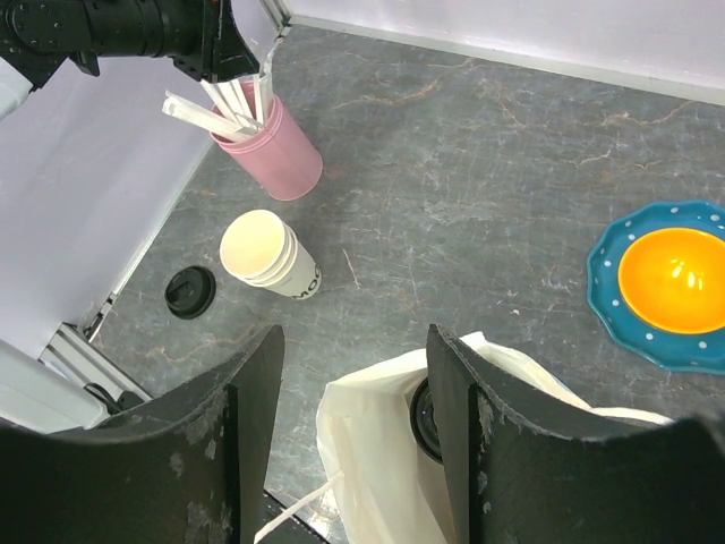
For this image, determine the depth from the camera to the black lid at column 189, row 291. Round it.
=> Roughly 28 inches
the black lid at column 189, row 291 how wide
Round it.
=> Roughly 3 inches
